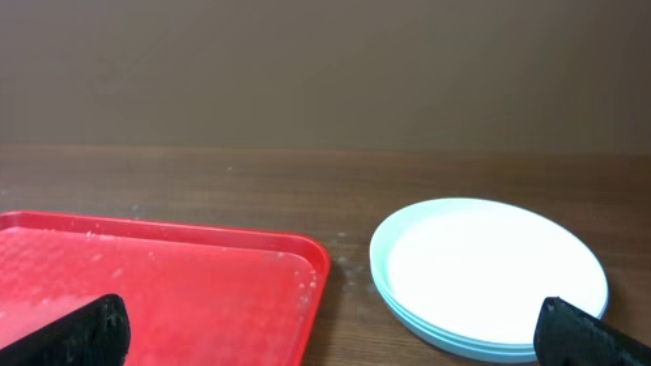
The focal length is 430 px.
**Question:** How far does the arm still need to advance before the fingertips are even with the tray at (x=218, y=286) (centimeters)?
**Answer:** Roughly 22.3 cm.

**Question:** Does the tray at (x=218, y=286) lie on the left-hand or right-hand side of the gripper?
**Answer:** The tray at (x=218, y=286)? left.

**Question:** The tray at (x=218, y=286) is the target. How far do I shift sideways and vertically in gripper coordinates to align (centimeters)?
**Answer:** It's 10.2 cm to the left and 18.7 cm down.

